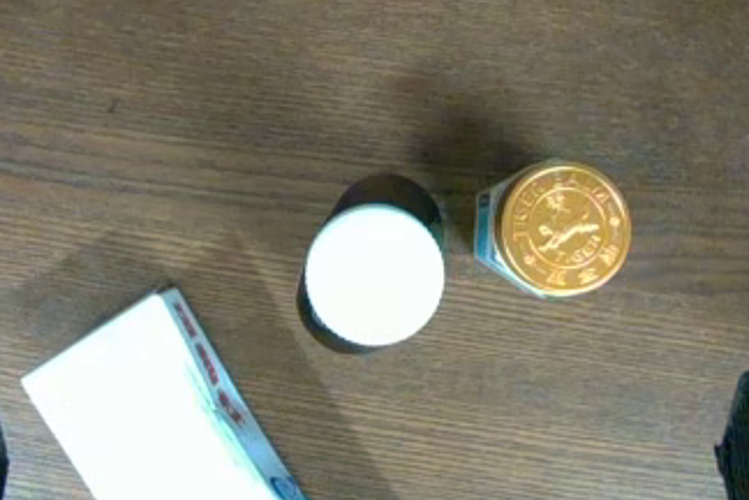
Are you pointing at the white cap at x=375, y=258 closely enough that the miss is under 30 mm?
Yes.
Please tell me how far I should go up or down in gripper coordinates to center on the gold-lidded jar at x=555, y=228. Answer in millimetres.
Down 44 mm.
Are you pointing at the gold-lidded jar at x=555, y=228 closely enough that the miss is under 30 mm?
No.
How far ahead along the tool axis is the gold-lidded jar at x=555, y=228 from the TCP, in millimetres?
About 117 mm.
